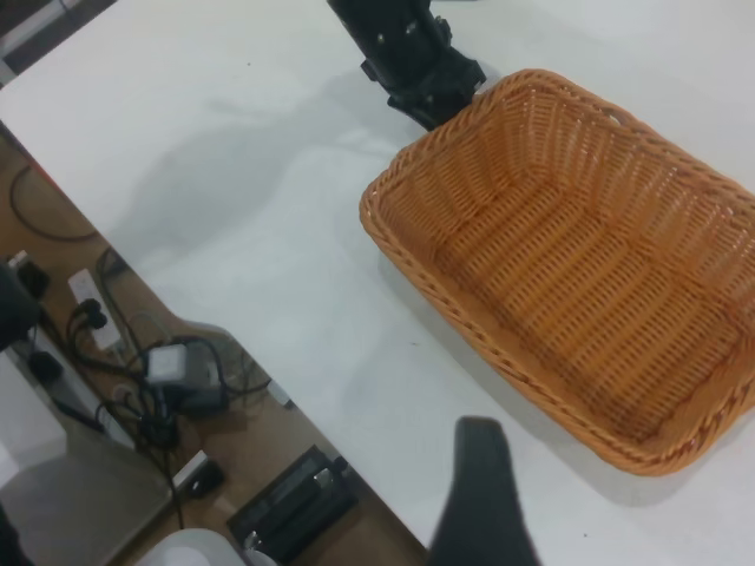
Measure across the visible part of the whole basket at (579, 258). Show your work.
Real size ≈ 20.4 cm
Opposite edges: (496, 368), (689, 154)
Apparent size = sqrt((689 - 496)^2 + (368 - 154)^2) = 288 px
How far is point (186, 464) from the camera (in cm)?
145.1
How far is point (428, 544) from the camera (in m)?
0.513
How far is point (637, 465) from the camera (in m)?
0.414
